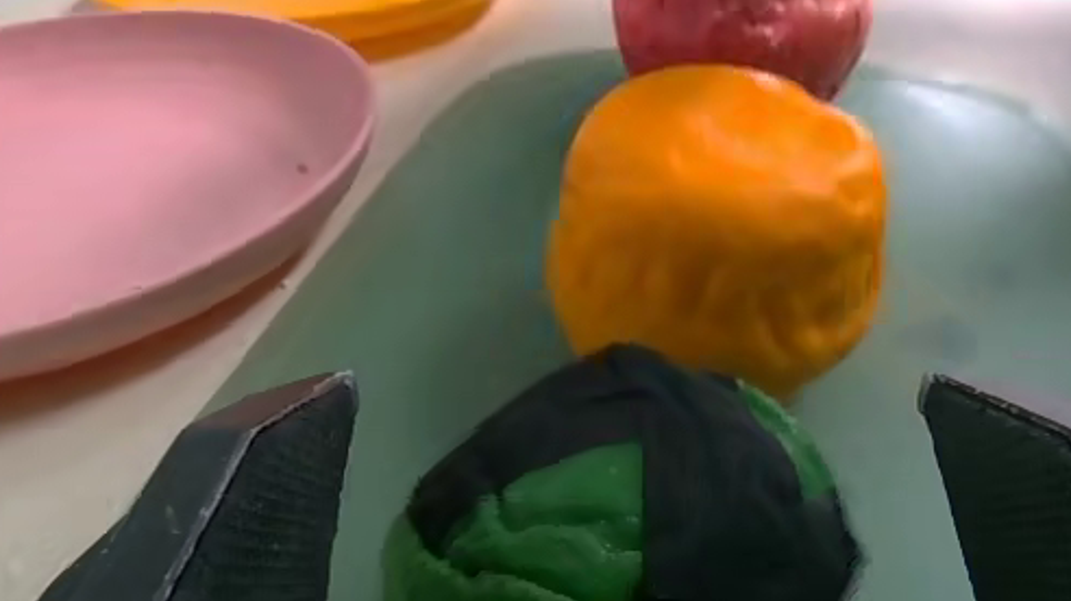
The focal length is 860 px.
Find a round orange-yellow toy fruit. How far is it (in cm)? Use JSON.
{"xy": [717, 236], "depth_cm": 14.2}
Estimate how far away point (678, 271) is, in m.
0.145
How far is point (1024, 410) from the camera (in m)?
0.080
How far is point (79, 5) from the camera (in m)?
0.389
